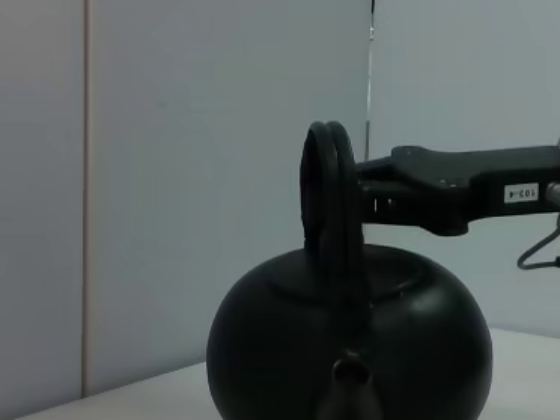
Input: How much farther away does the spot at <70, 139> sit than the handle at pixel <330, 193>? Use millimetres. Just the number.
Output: 246
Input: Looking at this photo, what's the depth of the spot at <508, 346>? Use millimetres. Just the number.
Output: 845
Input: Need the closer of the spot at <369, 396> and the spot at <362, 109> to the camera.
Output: spot at <369, 396>
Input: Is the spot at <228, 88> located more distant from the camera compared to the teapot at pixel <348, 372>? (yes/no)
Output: Yes.
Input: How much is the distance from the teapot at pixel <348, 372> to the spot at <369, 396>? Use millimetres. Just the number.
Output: 13
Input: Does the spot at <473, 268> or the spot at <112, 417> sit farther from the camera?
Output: spot at <473, 268>
